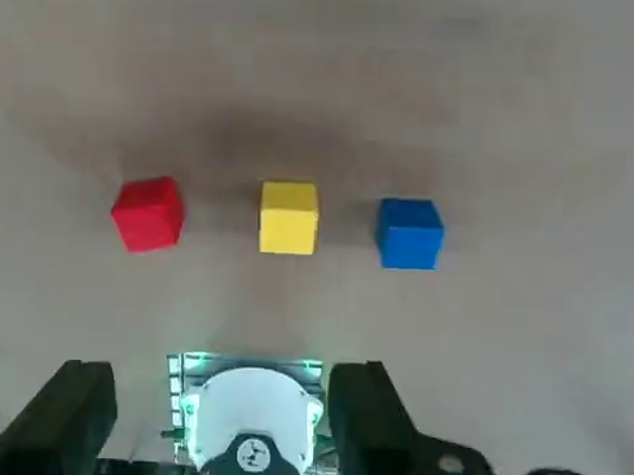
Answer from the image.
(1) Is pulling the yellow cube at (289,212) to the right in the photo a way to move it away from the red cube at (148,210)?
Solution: Yes.
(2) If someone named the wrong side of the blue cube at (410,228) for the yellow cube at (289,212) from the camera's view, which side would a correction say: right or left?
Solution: Left.
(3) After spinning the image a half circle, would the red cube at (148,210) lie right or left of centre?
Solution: Right.
